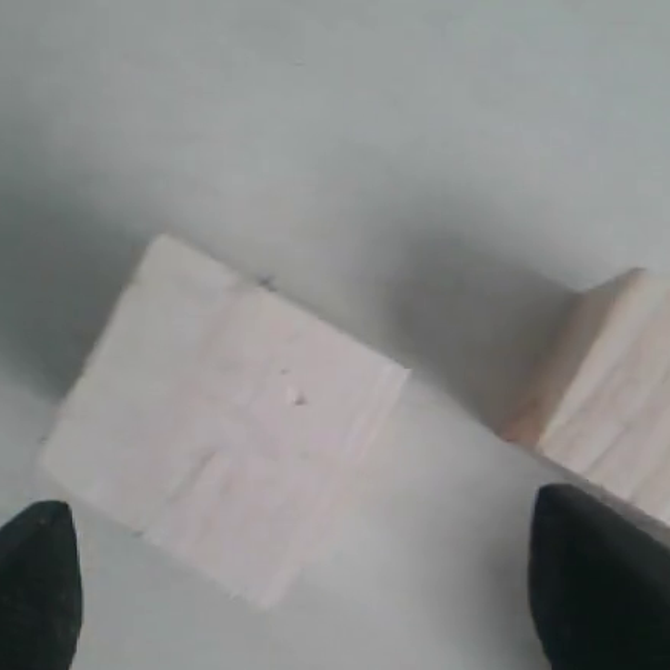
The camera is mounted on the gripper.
> Where does the largest cube seen at (225, 415) sit, left or right, with respect to the gripper? Reply in plain English.
Left.
> What forward advance puts the fingertips level with the largest cube seen at (225, 415)? Reply in plain English.
88 mm more.
